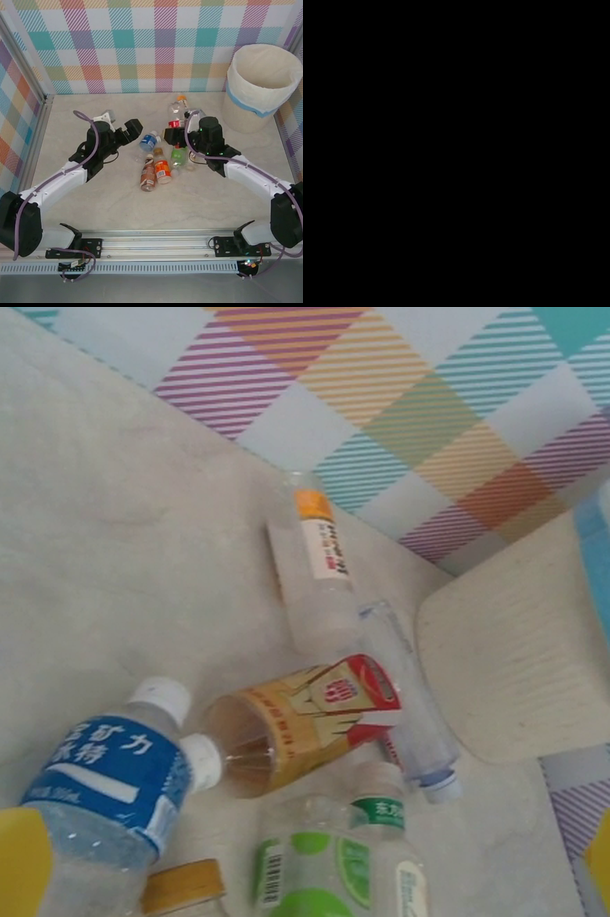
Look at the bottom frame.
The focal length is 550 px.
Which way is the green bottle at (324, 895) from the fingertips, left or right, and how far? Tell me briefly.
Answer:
Roughly 0.004 metres right.
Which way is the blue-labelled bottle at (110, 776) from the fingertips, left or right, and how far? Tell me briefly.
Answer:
Roughly 0.088 metres left.
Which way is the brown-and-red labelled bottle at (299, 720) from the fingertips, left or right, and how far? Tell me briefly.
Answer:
Roughly 0.011 metres left.
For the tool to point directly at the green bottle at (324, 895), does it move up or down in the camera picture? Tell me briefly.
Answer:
Down, in its own frame.
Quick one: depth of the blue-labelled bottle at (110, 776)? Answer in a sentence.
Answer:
It's about 0.230 metres away.
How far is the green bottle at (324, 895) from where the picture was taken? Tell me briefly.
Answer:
0.295 metres.
